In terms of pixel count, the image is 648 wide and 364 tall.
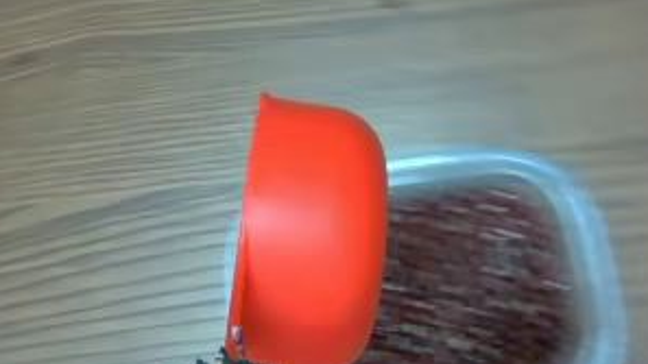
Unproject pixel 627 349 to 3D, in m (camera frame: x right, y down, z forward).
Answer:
(0.146, 0.081, 0.361)

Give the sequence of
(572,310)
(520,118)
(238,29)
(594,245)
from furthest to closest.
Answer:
(238,29), (520,118), (572,310), (594,245)

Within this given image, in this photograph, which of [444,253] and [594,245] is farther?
[444,253]

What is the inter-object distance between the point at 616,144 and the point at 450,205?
100 mm

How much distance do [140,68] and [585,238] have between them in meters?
0.26

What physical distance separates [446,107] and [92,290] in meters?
0.22

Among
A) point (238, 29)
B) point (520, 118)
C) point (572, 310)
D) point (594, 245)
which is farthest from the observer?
point (238, 29)

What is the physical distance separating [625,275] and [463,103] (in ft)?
0.39

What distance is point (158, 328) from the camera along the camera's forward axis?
38.6 cm

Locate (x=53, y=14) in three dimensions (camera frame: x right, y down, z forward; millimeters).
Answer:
(-171, -106, 429)

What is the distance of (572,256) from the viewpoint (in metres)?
0.33

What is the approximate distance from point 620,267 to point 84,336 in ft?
0.94

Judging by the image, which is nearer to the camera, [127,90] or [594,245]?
[594,245]

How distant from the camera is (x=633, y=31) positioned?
0.39m

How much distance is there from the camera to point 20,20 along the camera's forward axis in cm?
43.0

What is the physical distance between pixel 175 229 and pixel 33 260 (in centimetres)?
8.8

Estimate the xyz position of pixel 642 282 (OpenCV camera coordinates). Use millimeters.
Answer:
(155, 49, 366)

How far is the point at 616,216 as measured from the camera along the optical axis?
37.2 cm

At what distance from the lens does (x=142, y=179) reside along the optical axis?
402mm

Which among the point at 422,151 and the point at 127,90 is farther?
the point at 127,90

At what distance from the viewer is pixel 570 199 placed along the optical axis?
0.31 m

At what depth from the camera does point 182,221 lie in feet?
1.30

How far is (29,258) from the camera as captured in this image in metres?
0.40
